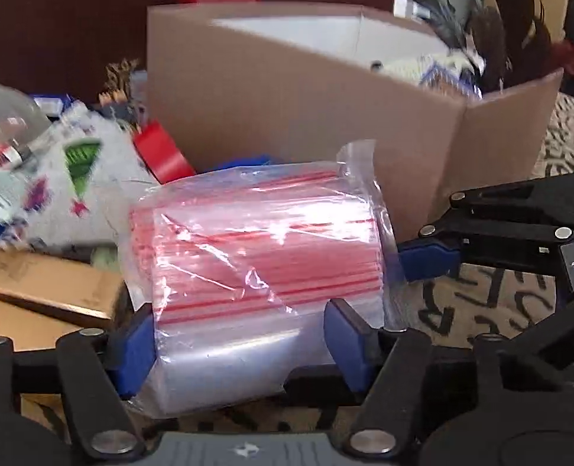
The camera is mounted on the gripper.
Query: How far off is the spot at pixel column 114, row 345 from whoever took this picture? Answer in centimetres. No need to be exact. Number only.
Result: 10
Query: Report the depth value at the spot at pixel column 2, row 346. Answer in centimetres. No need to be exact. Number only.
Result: 8
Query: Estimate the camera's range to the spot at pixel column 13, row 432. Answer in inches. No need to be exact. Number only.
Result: 2
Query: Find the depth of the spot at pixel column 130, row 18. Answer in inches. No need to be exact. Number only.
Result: 16
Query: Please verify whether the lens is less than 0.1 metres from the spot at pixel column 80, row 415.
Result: yes
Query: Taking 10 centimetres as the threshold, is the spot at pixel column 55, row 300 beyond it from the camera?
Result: yes
